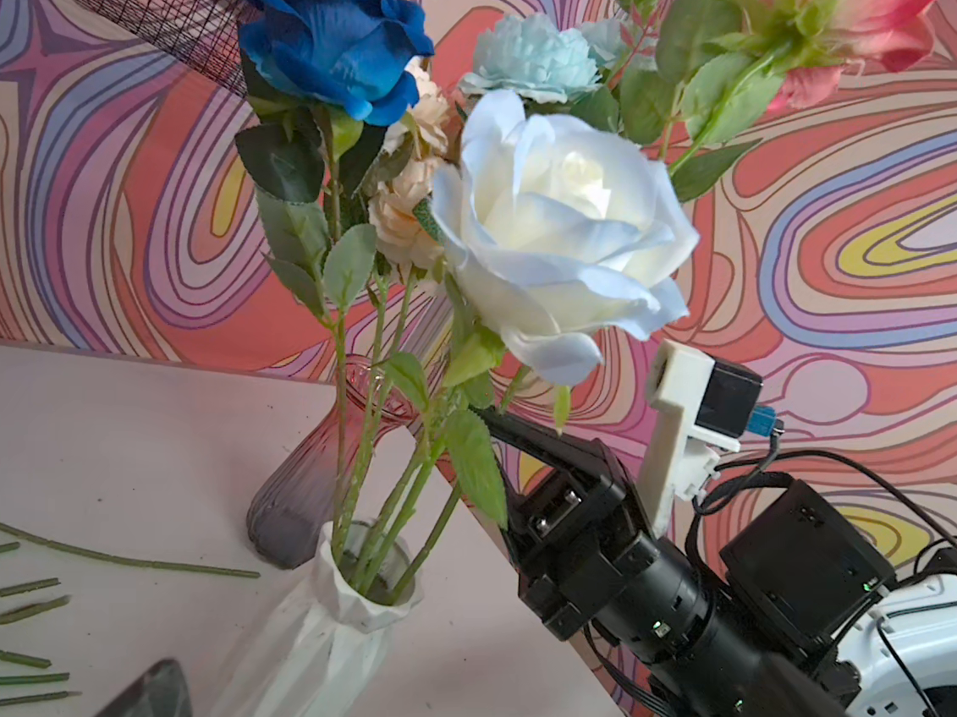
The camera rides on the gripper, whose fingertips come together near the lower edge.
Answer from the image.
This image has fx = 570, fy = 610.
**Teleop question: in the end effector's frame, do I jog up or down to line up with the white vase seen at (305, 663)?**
Down.

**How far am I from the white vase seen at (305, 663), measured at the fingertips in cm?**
26.2 centimetres.

